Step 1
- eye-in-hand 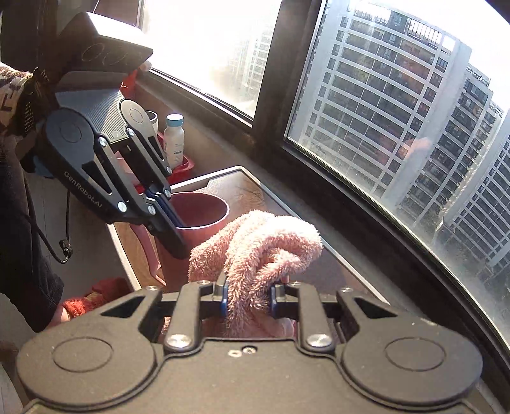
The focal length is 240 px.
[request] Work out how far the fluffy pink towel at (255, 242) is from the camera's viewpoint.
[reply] 5 in
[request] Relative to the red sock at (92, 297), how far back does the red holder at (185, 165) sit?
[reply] 8 in
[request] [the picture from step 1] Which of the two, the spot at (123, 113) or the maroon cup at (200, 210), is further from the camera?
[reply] the maroon cup at (200, 210)
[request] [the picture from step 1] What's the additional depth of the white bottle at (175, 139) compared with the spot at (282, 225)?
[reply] 14 in
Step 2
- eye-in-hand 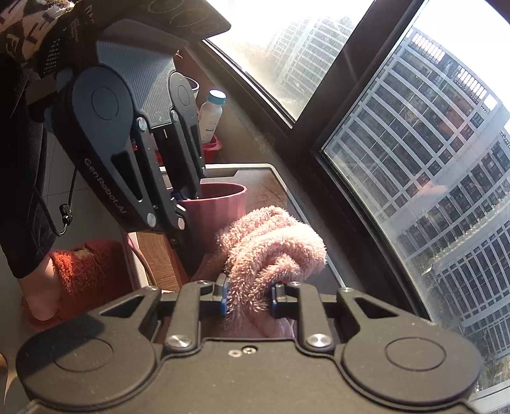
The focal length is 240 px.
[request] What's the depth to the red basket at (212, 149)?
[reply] 21 in
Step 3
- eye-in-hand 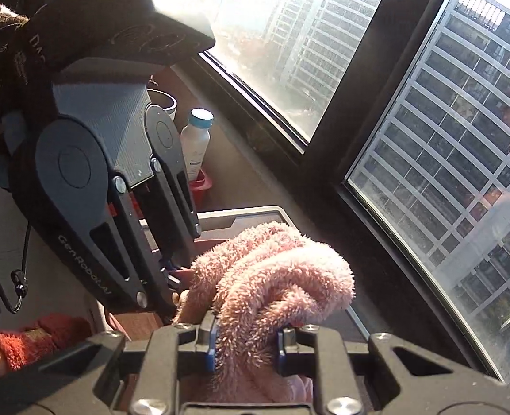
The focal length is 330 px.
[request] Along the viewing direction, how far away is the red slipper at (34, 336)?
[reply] 13 in
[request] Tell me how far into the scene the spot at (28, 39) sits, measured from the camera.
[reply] 3 in
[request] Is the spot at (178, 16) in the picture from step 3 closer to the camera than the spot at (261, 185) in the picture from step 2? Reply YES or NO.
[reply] YES
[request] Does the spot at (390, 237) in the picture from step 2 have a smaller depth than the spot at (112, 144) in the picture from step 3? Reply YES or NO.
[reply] NO
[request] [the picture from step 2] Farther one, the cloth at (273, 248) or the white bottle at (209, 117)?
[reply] the white bottle
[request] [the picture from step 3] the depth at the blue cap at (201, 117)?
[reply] 20 in
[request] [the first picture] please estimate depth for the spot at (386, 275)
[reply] 14 in
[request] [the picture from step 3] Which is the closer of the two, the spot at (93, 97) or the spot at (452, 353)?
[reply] the spot at (93, 97)
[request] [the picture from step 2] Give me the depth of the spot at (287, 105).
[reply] 21 in
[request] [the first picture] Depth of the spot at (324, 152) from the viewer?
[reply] 17 in
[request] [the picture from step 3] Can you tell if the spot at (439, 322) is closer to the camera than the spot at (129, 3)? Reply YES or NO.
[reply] NO
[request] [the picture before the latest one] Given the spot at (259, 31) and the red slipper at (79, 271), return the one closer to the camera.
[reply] the red slipper at (79, 271)
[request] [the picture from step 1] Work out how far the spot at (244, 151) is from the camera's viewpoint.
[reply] 21 in
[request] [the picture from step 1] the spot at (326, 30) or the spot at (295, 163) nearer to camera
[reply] the spot at (326, 30)
